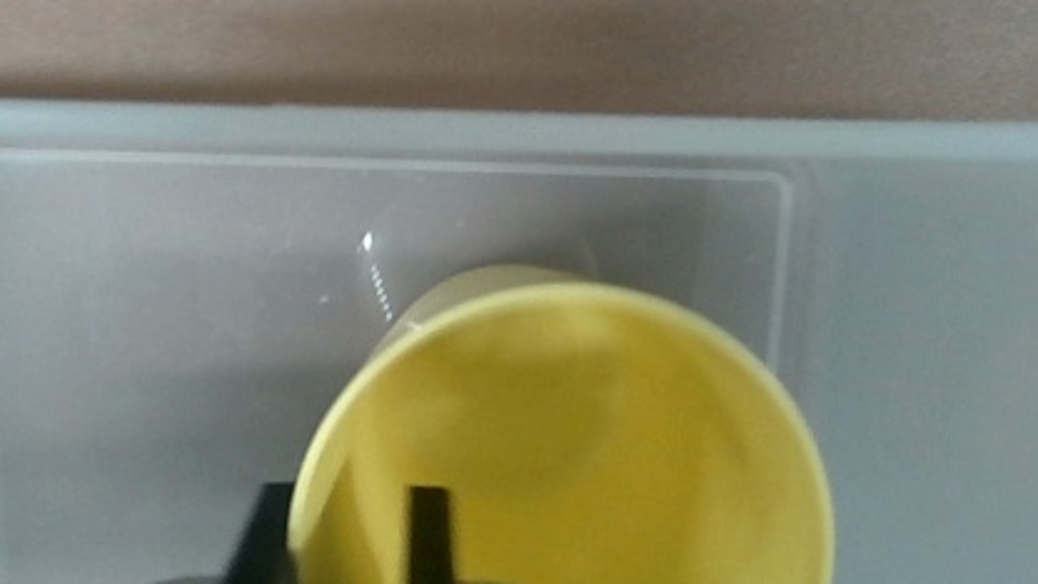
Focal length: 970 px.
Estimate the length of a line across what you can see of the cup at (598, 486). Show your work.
Physical size ≈ 7.7 cm
Endpoints: (288, 532), (819, 454)
Size in pixels = √((819 - 288)² + (532 - 454)²) = 537 px
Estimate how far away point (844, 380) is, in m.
0.222
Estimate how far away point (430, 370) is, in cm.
20.9
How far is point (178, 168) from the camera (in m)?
0.214
